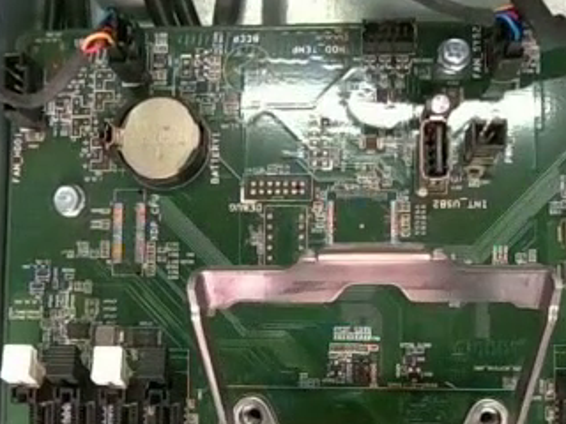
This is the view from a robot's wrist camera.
(1) Could you estimate how far point (299, 248) is from the camera? Measure in inches. Leave out the unit.
Solution: 6.7
(2) Give the depth of point (204, 133) relative to the camera. Measure in inches. Leave out the unit.
Solution: 6.9
(3) depth of point (232, 202)
Measure in inches. Leave out the unit.
Solution: 6.8
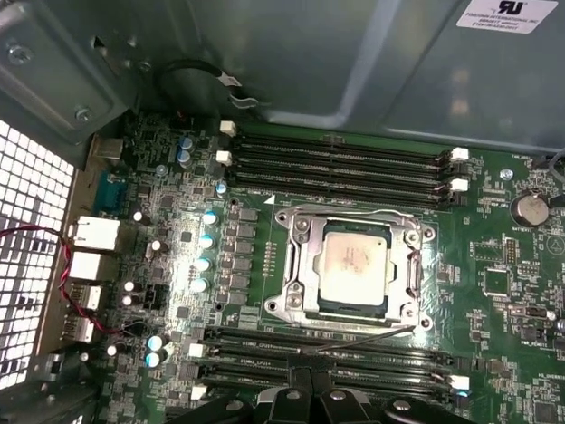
(4) Could you estimate how far point (405, 399) is from the camera? Measure in inches. Leave out the unit.
Solution: 4.1
(5) Give the depth of point (211, 341) relative to the camera. Measure in inches. Leave out the unit.
Solution: 8.1
(6) depth of point (385, 415)
Measure in inches. Leave out the unit.
Solution: 3.8
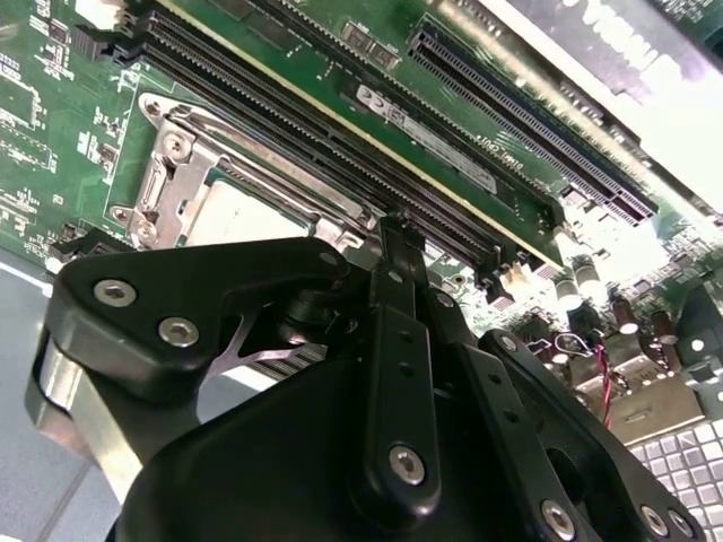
(7) Could you estimate how far point (365, 483) is from the camera? Measure in inches. Leave out the unit.
Solution: 2.4
(8) Give the depth of point (162, 81) relative to the camera. Measure in inches. Leave out the unit.
Solution: 5.6
(9) depth of point (53, 323)
Measure in inches. Leave out the unit.
Solution: 2.8
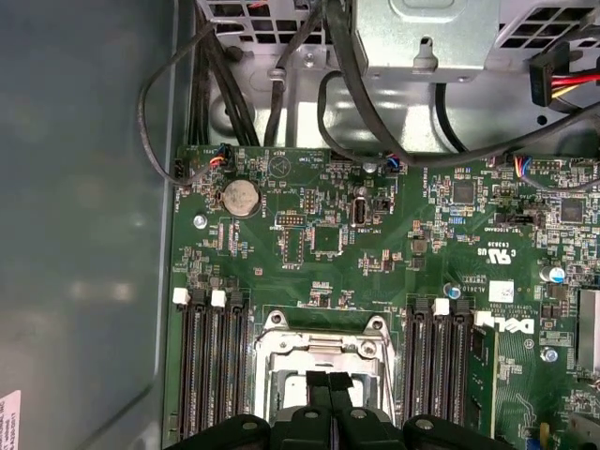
(10) Could you estimate how far point (226, 301) is from the camera? Measure in inches. Leave out the unit.
Solution: 7.9
(11) Give the depth of point (377, 322) relative to the camera. Measure in inches. Leave out the unit.
Solution: 8.1
(12) depth of point (455, 322)
Measure in inches. Leave out the unit.
Solution: 7.5
